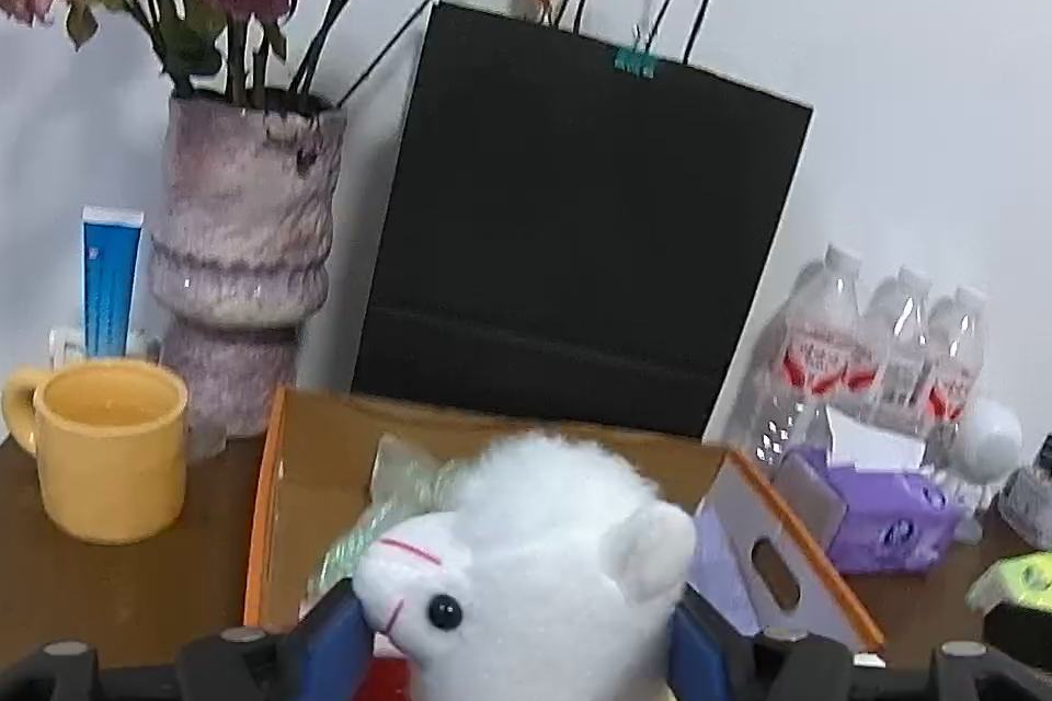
[INFO] the yellow ceramic mug near <111, 451> ↔ the black paper bag near <582, 221> distance: 32.3cm.
[INFO] the black paper bag near <582, 221> real width: 25.6cm.
